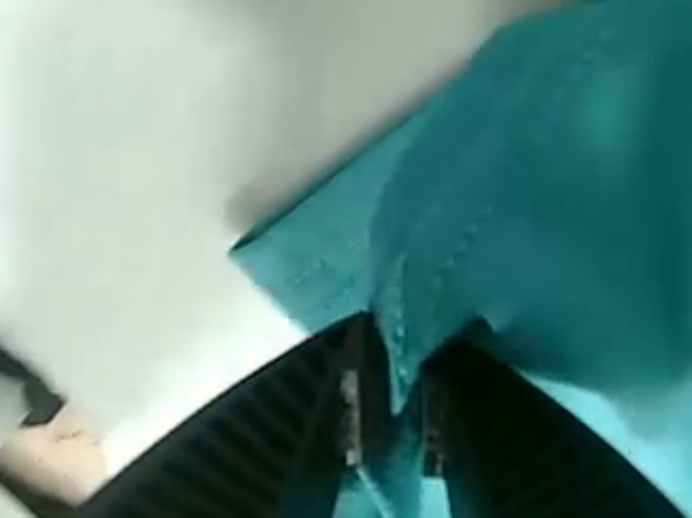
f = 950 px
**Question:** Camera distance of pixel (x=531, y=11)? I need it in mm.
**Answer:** 123 mm

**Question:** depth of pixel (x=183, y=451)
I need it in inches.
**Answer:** 4.2 in

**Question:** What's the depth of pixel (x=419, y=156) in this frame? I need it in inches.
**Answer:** 5.2 in

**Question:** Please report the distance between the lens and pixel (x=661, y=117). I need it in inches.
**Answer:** 4.4 in

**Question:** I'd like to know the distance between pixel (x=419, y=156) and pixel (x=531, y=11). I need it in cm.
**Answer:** 2.5 cm

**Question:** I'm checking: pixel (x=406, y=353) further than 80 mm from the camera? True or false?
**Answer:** true

